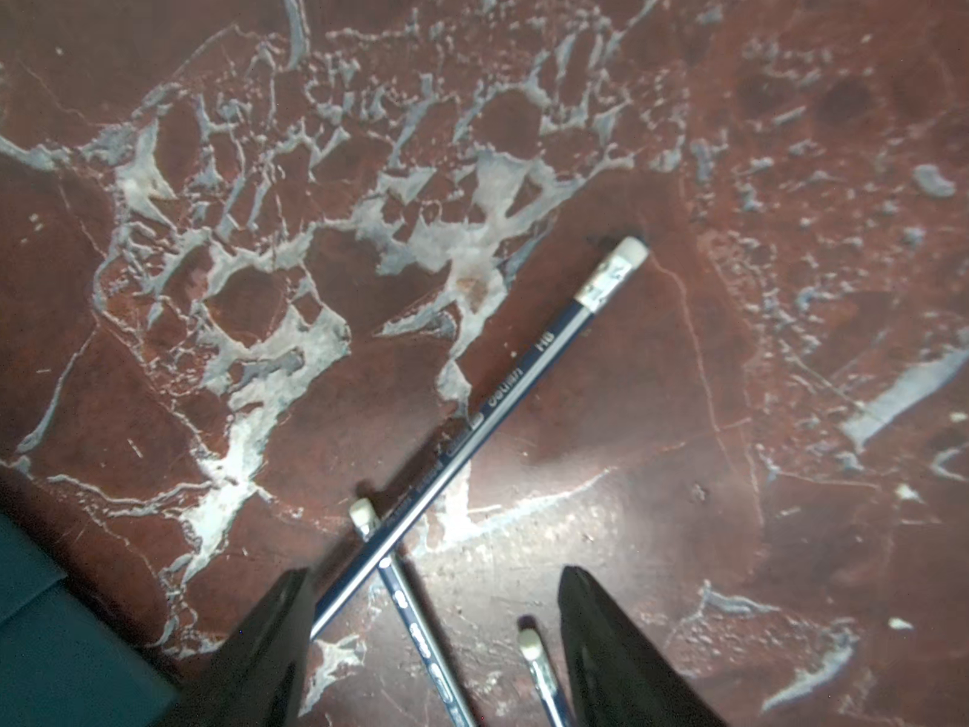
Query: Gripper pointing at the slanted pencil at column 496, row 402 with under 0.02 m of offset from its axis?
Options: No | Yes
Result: No
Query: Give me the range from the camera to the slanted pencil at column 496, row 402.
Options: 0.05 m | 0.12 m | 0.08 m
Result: 0.12 m
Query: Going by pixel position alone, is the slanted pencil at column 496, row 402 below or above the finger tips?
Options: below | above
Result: above
